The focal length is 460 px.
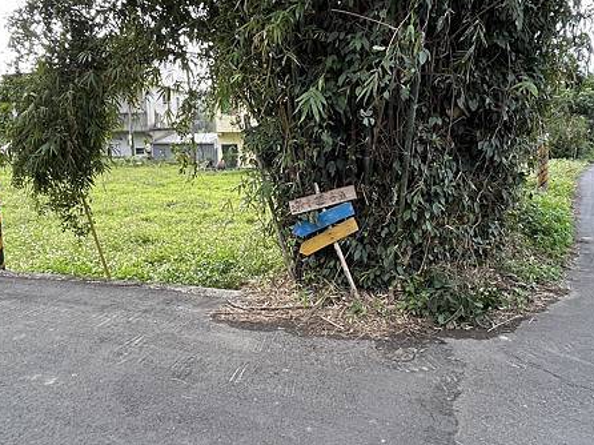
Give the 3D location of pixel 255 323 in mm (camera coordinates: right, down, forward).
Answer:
(-264, 631, 2908)

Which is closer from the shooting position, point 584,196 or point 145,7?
point 145,7

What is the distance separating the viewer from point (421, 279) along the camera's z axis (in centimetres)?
297

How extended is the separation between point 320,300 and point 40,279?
2477 mm

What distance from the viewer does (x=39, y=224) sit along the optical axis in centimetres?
756

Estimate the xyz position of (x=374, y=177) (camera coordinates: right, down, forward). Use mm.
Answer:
(509, -293, 2975)

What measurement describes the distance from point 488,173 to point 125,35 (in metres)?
2.83

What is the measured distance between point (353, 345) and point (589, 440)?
1139mm

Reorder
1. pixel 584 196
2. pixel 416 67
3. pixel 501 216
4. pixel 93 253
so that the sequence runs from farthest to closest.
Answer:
pixel 584 196 → pixel 93 253 → pixel 501 216 → pixel 416 67

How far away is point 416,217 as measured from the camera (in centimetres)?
290

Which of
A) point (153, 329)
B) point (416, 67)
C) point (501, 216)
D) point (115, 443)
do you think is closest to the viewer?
point (115, 443)

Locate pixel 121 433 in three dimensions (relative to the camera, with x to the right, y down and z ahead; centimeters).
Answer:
(-70, 84, 187)

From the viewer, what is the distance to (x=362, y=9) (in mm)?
2503

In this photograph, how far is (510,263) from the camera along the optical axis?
366 centimetres

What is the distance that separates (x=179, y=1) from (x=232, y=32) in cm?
51

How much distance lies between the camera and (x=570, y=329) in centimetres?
281

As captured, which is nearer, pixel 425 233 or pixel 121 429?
pixel 121 429

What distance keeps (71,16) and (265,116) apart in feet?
5.53

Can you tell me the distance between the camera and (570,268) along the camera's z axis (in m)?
4.10

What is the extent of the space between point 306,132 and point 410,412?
5.52 feet

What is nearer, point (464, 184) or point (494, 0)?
point (494, 0)

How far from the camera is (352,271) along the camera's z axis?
3132 mm

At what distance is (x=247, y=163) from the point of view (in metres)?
3.28
